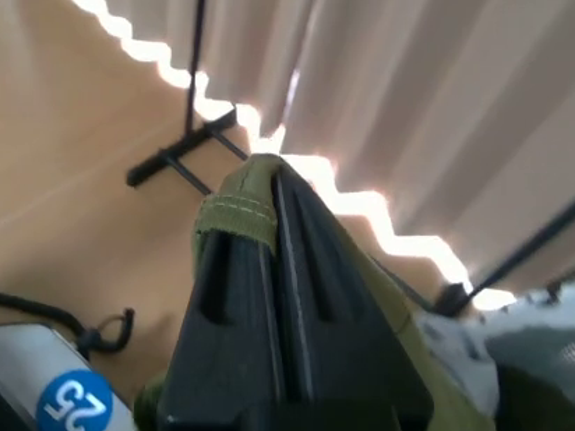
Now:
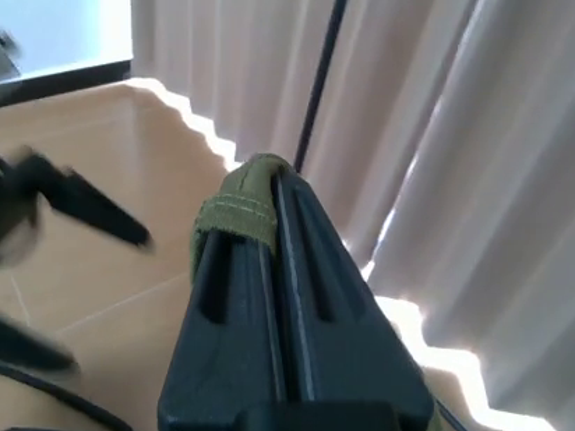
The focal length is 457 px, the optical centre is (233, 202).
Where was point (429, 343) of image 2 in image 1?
[341, 190]
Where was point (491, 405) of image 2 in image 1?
[397, 233]
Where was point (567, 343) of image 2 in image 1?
[456, 171]
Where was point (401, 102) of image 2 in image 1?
out of view
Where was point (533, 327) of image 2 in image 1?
[428, 161]
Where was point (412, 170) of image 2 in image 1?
[313, 23]
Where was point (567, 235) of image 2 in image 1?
[454, 68]
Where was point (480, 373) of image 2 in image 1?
[386, 209]
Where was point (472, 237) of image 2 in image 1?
[372, 85]
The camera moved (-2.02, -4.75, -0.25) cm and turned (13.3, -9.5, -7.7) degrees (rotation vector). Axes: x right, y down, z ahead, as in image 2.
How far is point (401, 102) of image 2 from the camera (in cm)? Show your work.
In image 1: out of view, so can't triangulate
Estimated depth ≈ 88.6 cm
